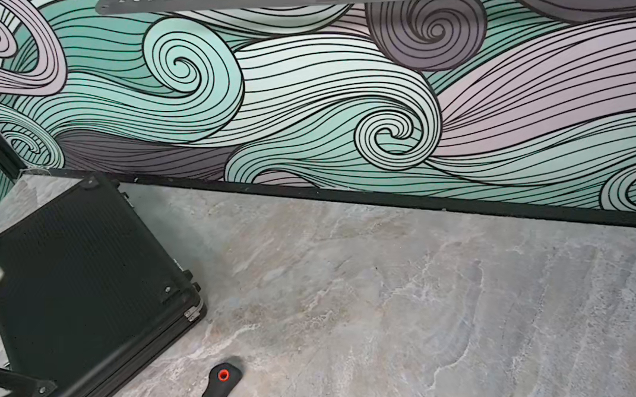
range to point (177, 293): 46.4 centimetres
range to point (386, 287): 51.7 centimetres
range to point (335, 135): 58.4 centimetres
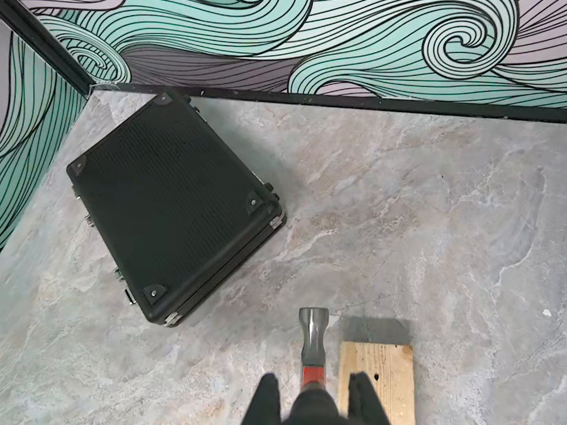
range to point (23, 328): 54.6 centimetres
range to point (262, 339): 45.0 centimetres
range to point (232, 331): 46.4 centimetres
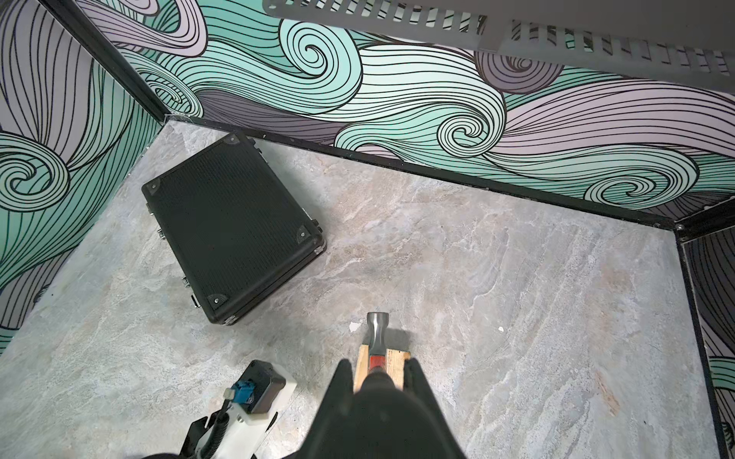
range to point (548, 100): 40.2 centimetres
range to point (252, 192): 47.4 centimetres
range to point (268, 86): 51.8 centimetres
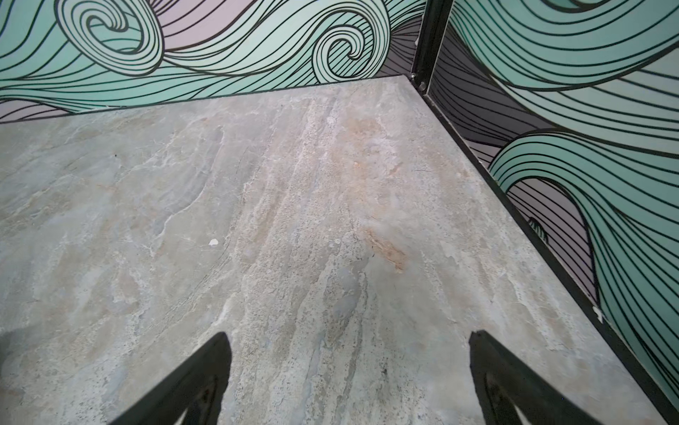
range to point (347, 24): 40.6 centimetres
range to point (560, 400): 6.3 centimetres
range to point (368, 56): 45.3 centimetres
